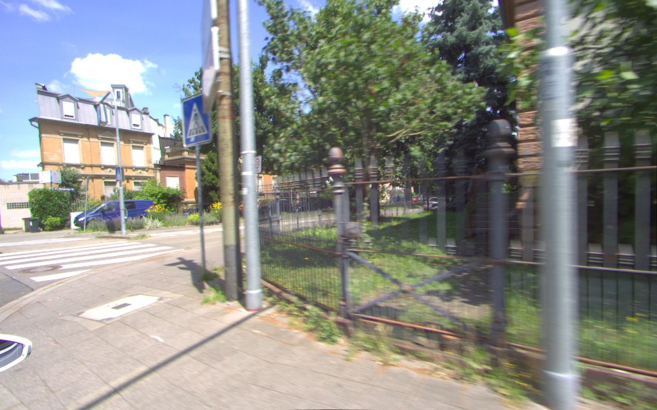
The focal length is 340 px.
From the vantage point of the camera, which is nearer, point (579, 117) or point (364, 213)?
point (579, 117)

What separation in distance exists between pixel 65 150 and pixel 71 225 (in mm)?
6535

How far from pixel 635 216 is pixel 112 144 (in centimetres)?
3429

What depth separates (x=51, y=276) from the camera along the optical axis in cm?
704

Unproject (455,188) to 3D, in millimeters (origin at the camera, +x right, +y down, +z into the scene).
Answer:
(6687, -1176, 17764)

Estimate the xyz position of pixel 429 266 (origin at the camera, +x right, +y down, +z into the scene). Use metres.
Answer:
(1.66, 0.88, 5.55)

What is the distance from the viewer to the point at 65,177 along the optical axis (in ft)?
81.8

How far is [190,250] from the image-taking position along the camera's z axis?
34.2 ft

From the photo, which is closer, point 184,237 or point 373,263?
point 373,263

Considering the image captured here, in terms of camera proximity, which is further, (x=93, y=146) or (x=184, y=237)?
(x=93, y=146)

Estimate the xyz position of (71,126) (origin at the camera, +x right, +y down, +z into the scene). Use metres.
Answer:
(-20.49, -6.49, 26.76)

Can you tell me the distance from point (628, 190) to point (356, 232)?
3.65m

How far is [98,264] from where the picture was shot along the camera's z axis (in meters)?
8.24

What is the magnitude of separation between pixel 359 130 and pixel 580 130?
10.4ft

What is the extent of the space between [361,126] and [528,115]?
2777 millimetres

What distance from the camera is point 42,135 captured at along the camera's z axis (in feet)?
83.4

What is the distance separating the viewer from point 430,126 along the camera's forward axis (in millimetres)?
6370

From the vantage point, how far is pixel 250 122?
3930mm

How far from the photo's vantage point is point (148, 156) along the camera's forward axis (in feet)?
105

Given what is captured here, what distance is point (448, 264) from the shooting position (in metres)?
5.71

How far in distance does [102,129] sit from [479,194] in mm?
30571

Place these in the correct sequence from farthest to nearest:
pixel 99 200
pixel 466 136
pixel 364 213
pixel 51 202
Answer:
pixel 99 200 > pixel 51 202 > pixel 466 136 > pixel 364 213

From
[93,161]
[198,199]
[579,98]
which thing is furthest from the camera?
[198,199]
